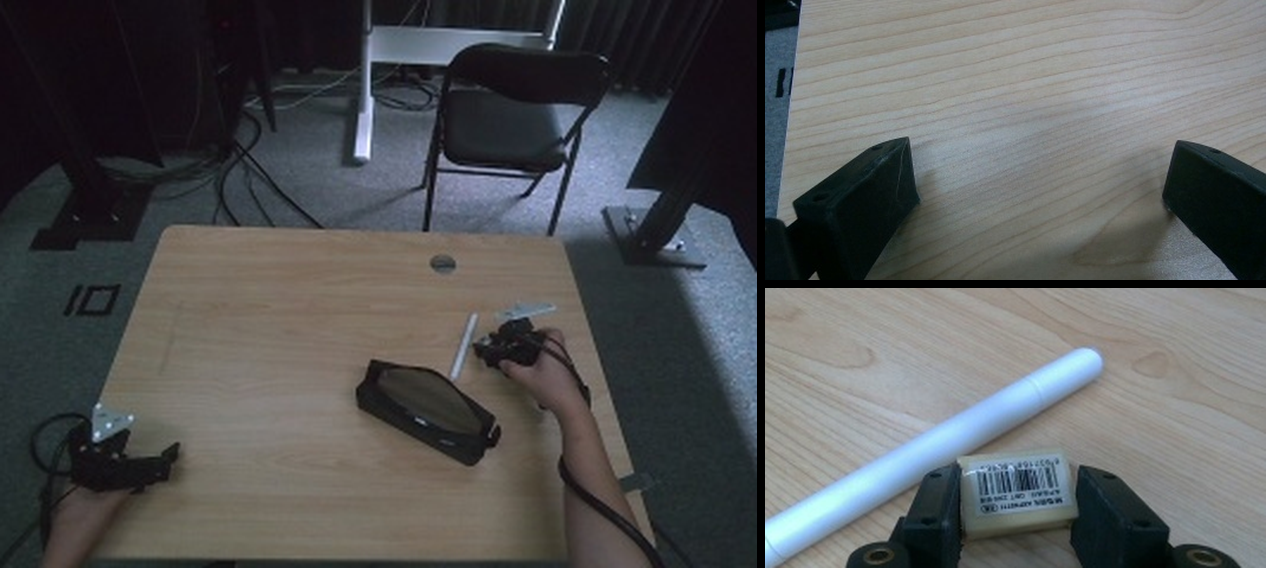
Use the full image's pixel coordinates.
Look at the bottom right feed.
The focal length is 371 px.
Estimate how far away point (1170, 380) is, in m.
0.137
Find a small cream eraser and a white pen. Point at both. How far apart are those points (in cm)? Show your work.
Small cream eraser: pixel (1015, 494), depth ≈ 10.4 cm
White pen: pixel (878, 477), depth ≈ 10.8 cm
Gap in the image plane ≈ 4.0 cm
Depth gap = 10.8 − 10.4 = 0.4 cm
Straight-line distance = √(gap in the image plane² + depth gap²) = √(4.0² + 0.4²) = 4.0 cm
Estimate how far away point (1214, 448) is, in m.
0.124
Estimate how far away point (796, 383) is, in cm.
13.5
